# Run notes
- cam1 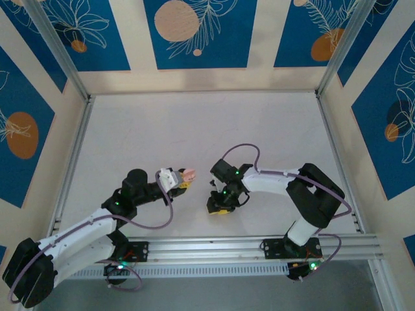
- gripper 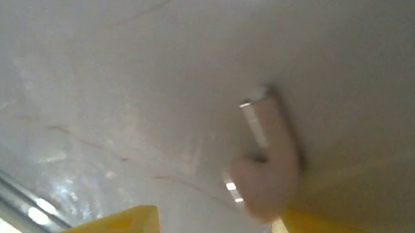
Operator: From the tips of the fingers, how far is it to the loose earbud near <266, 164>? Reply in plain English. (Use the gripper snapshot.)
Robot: The distance separating the loose earbud near <266, 164> from the fingertips is 2.4 centimetres.
